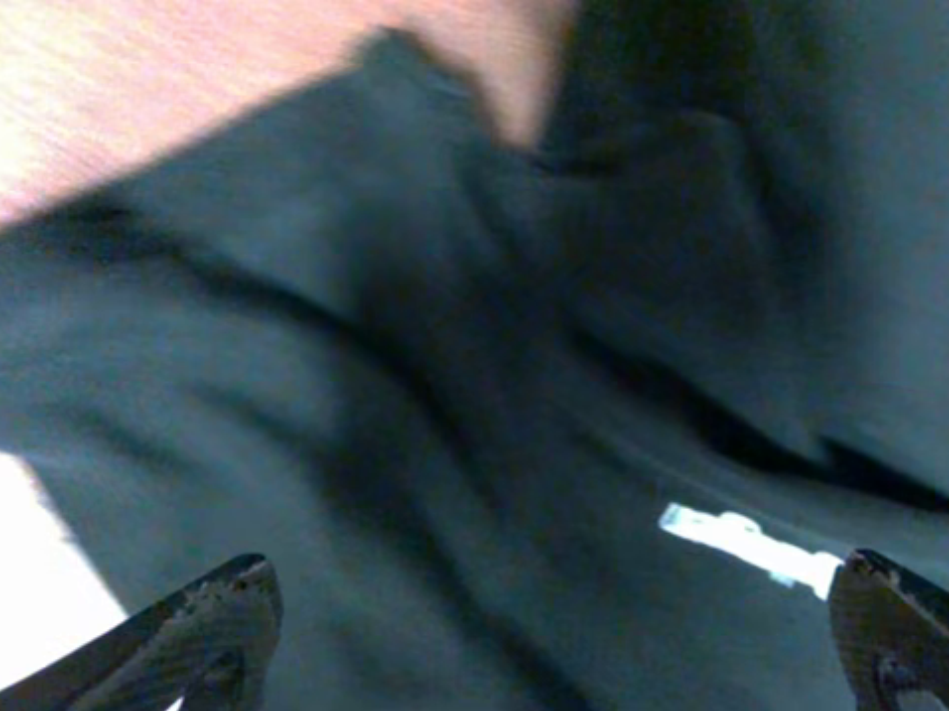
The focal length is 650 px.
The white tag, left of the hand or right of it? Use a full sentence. In the photo, the white tag is found to the right of the gripper.
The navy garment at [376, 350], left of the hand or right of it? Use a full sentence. In the photo, the navy garment is found to the left of the gripper.
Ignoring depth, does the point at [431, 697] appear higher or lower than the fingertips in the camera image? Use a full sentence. In the camera image, the point at [431, 697] appears lower than the fingertips.
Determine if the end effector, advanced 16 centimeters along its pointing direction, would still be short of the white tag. no
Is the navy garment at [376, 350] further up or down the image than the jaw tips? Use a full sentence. In the image, the navy garment at [376, 350] appears further up.
